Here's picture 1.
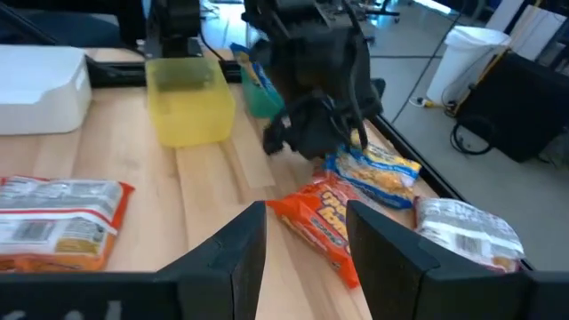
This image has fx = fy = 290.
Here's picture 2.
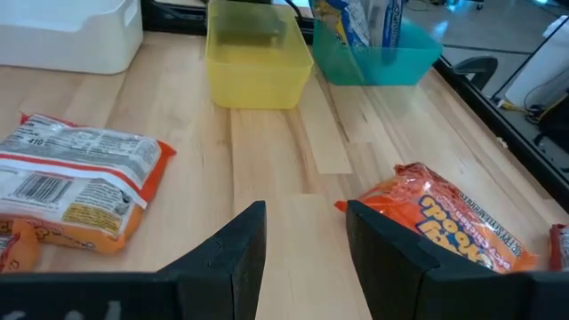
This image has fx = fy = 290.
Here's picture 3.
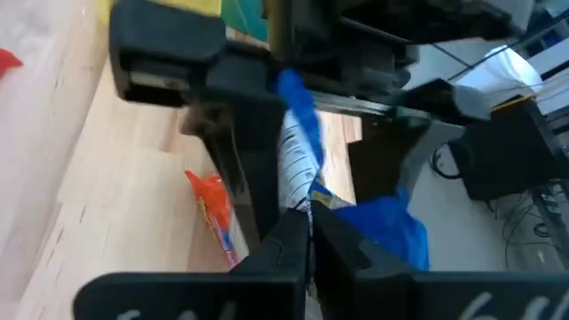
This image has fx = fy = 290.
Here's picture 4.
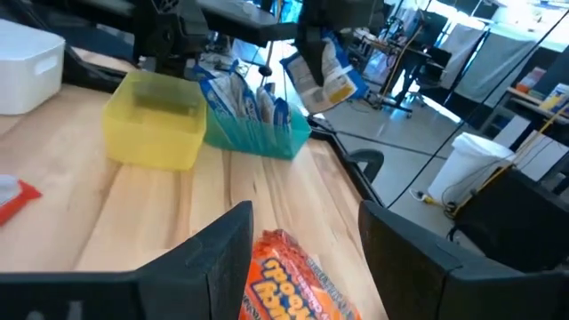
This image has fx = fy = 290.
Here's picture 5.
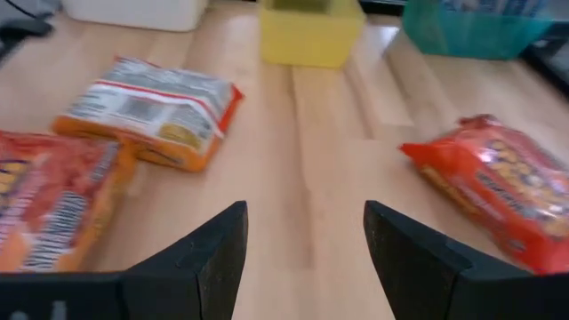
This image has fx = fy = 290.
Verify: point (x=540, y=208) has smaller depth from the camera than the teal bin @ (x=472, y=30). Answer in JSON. {"answer": true}
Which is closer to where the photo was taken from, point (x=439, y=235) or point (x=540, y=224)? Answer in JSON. {"answer": "point (x=439, y=235)"}
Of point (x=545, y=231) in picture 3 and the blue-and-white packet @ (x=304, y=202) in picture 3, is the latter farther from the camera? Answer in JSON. {"answer": false}
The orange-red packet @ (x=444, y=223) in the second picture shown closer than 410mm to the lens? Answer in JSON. {"answer": true}
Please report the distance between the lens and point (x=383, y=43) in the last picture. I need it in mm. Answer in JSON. {"answer_mm": 452}
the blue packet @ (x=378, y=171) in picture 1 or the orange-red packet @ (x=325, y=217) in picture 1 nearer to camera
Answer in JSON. {"answer": "orange-red packet"}
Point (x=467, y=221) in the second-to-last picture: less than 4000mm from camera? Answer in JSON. {"answer": true}
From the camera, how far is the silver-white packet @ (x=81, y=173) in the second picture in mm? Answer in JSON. {"answer_mm": 229}
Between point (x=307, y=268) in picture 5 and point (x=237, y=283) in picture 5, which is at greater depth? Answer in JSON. {"answer": "point (x=307, y=268) in picture 5"}
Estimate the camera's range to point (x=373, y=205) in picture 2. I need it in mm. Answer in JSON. {"answer_mm": 252}
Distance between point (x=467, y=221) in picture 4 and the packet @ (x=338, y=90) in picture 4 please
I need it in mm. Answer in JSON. {"answer_mm": 2140}
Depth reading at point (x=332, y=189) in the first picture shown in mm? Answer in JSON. {"answer_mm": 381}
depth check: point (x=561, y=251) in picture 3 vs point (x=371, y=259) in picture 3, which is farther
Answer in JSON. {"answer": "point (x=561, y=251) in picture 3"}
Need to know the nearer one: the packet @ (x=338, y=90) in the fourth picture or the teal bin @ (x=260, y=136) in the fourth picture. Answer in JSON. {"answer": "packet"}
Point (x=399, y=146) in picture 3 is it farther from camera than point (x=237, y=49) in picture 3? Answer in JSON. {"answer": true}
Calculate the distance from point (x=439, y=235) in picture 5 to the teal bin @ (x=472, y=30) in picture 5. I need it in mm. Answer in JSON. {"answer_mm": 464}
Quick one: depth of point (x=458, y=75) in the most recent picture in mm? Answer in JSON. {"answer_mm": 412}
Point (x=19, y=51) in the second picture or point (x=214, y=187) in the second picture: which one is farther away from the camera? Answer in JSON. {"answer": "point (x=19, y=51) in the second picture"}
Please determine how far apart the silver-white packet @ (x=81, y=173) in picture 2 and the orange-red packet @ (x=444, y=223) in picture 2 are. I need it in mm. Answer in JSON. {"answer_mm": 304}
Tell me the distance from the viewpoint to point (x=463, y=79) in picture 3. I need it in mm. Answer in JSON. {"answer_mm": 2299}
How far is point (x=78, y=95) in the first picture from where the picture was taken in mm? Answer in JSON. {"answer_mm": 444}
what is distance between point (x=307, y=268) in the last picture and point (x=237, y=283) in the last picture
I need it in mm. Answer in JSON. {"answer_mm": 128}
